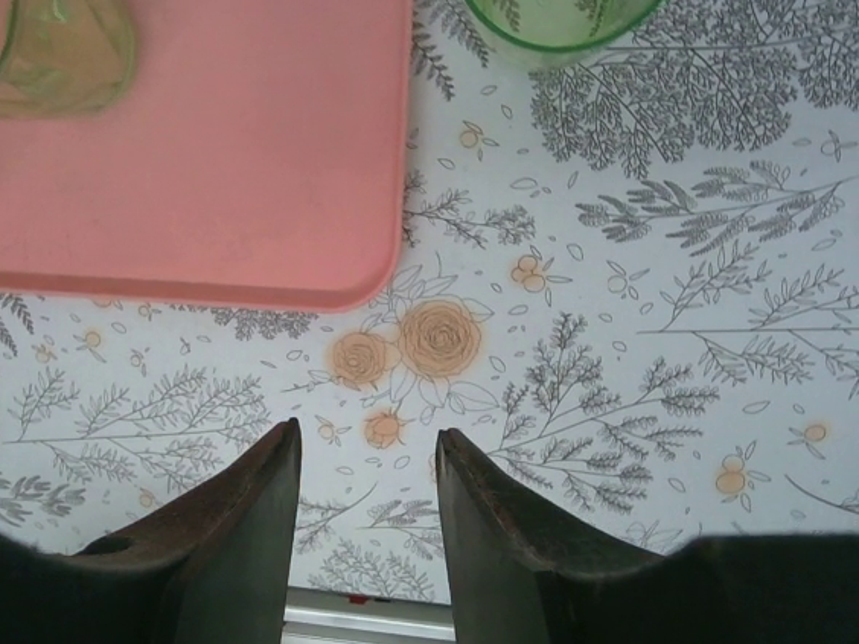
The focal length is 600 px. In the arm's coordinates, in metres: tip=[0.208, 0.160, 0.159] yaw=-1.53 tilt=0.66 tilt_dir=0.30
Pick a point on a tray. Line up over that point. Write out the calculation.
Tray: at (238, 181)
Spot straight below the gripper: (430, 331)
Offset right in the picture: about -0.093 m
Offset up in the picture: about 0.070 m
Picture right, in the arm's axes = (cos(yaw), sin(yaw)) = (cos(-1.53), sin(-1.53)) = (0.041, -0.999)
Picture up, in the arm's axes = (-sin(yaw), cos(yaw)) = (0.999, 0.041)
Move = offset right * picture right + offset up * picture up = -0.093 * (0.041, -0.999) + 0.070 * (0.999, 0.041) = (0.066, 0.096) m
New position = tip + move = (0.208, 0.160) + (0.066, 0.096) = (0.274, 0.256) m
Distance to move = sqrt(0.066^2 + 0.096^2) = 0.116 m
Already lined up (within 0.02 m)? 0.116 >= 0.02, so no
